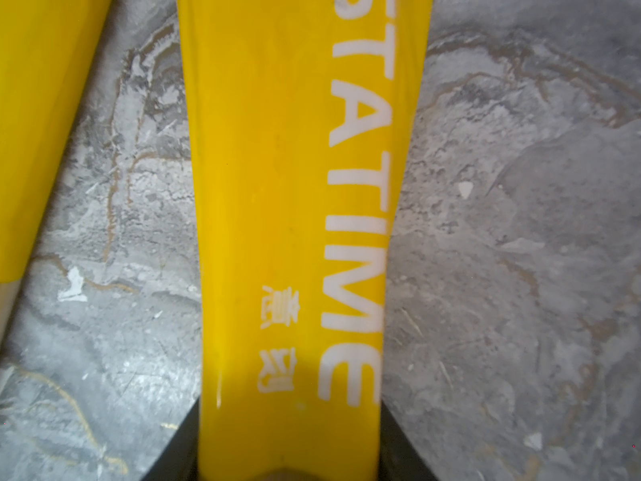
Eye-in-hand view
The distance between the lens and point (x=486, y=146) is 4 inches.
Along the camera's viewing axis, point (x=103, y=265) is 4 inches out.
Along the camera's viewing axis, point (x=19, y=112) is 3 inches out.
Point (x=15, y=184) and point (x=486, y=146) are 7 inches apart.
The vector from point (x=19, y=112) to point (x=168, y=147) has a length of 2 inches.
